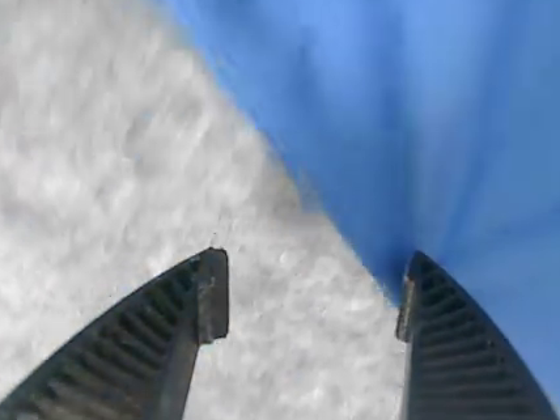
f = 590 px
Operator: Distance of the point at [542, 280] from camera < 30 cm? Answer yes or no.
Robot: yes
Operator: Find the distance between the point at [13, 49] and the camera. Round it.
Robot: 12 cm
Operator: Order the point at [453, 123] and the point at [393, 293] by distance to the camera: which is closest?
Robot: the point at [453, 123]
